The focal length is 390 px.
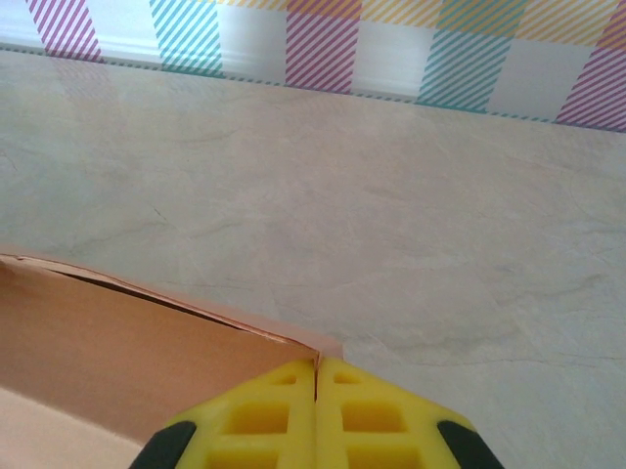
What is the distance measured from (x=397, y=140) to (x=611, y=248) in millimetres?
214

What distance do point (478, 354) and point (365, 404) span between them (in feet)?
0.650

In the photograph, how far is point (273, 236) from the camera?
0.302 m

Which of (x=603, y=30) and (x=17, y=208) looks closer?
(x=17, y=208)

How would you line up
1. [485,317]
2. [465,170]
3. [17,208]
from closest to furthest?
[485,317], [17,208], [465,170]

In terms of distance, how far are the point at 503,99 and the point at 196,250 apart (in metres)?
0.419

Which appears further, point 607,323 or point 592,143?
point 592,143

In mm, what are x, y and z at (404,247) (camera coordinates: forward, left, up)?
(300, -75, -9)

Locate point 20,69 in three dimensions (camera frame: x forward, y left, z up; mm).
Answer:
(482, 365, 210)

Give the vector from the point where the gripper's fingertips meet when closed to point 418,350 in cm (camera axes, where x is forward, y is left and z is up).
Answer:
(14.6, -6.7, -3.6)

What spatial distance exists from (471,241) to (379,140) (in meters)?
0.157

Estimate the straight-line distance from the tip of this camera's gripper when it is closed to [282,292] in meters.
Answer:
0.173

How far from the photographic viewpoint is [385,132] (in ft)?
1.380

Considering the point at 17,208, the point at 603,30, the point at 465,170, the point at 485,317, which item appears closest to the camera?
the point at 485,317

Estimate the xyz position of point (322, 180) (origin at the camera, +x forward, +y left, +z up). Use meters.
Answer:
(0.355, -0.013, 0.051)

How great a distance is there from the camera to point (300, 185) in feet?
1.144

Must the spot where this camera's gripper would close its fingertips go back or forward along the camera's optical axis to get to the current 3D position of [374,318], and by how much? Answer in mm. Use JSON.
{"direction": "forward", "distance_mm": 162}

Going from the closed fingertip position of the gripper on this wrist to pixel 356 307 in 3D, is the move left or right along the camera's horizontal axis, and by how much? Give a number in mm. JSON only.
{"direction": "right", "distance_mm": 31}

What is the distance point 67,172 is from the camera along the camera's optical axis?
0.343m

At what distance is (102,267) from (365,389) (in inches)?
9.92

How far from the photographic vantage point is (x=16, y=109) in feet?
1.360

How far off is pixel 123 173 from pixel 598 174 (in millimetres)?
464

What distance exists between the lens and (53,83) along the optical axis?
461 mm

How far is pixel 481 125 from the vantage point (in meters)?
0.445

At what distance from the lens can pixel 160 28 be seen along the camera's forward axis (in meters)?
0.493

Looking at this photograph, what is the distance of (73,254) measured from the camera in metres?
0.278

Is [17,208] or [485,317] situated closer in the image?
[485,317]
